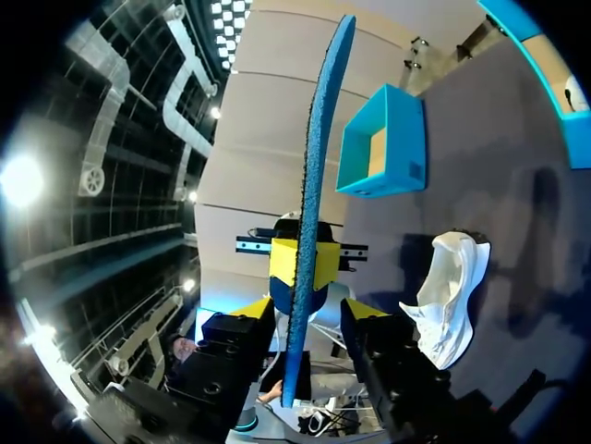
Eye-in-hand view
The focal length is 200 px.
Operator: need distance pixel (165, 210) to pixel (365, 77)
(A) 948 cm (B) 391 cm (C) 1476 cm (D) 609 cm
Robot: D
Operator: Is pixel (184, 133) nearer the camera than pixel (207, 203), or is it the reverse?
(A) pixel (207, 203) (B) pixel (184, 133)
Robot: A
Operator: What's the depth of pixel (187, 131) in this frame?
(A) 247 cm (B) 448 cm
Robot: B
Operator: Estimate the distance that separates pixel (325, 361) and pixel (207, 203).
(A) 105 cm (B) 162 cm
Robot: B
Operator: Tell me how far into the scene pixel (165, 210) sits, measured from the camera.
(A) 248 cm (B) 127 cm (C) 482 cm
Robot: C
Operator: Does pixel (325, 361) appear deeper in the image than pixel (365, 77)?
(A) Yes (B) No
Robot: B
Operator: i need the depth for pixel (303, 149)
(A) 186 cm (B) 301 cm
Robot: A
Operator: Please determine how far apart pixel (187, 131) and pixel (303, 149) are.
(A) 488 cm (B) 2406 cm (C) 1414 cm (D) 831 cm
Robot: A
